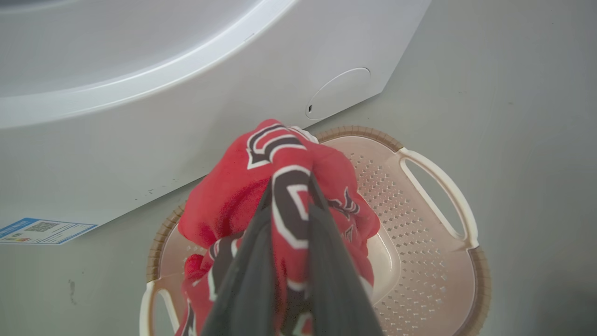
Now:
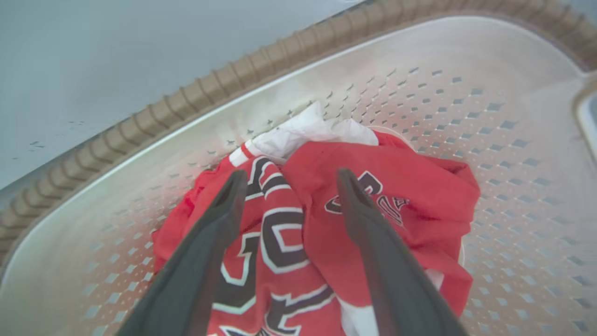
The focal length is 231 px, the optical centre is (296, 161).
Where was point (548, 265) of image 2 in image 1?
[441, 246]
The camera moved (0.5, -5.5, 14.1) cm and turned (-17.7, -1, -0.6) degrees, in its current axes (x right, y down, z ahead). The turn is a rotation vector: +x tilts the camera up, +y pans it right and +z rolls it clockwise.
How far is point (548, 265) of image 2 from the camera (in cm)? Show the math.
Same point in image 1: (441, 246)
Lens distortion: too large to triangulate
Depth: about 14.9 cm
